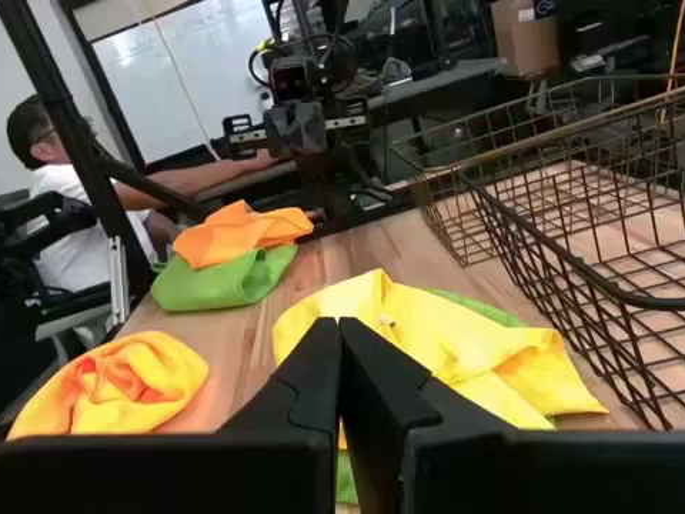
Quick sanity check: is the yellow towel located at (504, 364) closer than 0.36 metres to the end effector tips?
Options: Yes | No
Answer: Yes
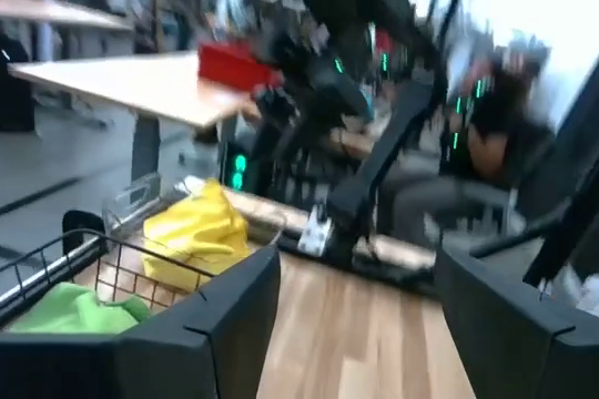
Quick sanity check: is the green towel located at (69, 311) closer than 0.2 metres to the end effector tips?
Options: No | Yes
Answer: No
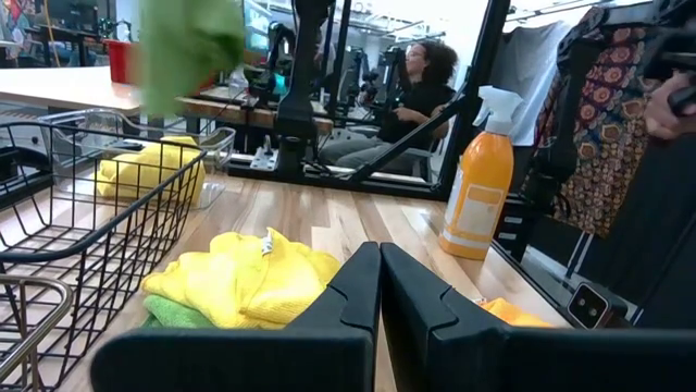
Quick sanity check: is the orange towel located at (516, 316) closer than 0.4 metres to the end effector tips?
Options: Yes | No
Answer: Yes
